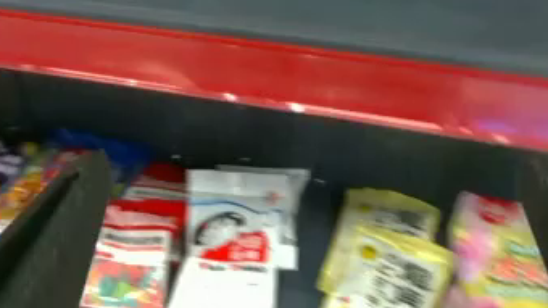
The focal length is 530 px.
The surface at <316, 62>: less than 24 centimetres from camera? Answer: No
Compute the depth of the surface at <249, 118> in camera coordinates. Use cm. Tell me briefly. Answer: It's roughly 78.4 centimetres from the lens.
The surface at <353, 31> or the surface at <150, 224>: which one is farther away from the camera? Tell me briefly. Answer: Probably the surface at <150, 224>.
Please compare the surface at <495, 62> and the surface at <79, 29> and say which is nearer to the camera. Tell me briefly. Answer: Going with the surface at <495, 62>.
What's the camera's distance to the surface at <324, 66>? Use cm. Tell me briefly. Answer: It's 32.7 centimetres away.
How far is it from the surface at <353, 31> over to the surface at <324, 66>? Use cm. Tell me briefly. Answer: Around 3.1 centimetres.
